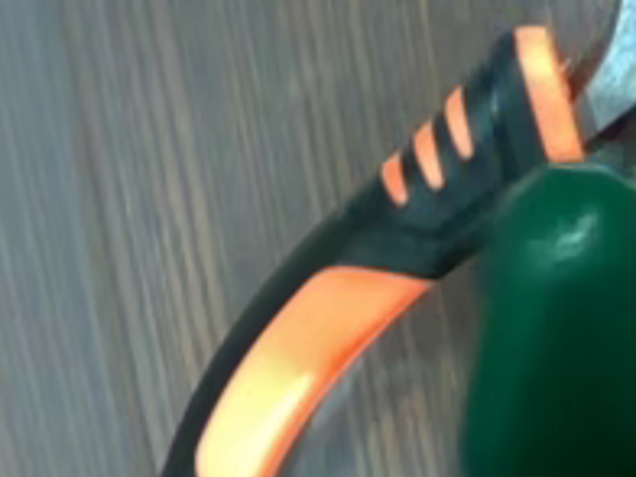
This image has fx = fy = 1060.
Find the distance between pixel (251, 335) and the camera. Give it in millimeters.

123 mm or so.

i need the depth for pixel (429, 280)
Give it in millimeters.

It's roughly 117 mm from the lens.

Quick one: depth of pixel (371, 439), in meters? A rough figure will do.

Roughly 0.14 m.

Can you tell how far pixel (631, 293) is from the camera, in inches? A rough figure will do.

I'd estimate 4 in.

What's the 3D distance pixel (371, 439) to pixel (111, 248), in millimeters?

It's about 43 mm.

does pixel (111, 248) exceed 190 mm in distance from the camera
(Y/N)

N

